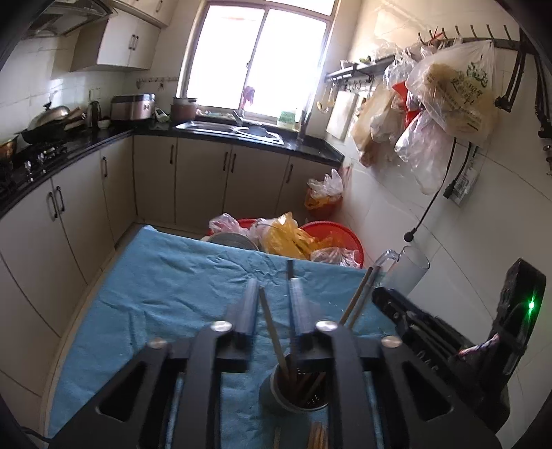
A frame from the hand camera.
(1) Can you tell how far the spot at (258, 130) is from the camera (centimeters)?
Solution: 144.5 cm
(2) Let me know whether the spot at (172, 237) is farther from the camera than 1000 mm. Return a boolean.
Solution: false
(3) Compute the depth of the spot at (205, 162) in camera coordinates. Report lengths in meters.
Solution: 1.290 m
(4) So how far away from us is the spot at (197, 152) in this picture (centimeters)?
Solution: 124.3 cm
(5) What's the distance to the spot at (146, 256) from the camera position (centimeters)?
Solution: 40.2 cm
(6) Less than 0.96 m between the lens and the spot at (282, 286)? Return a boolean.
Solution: true
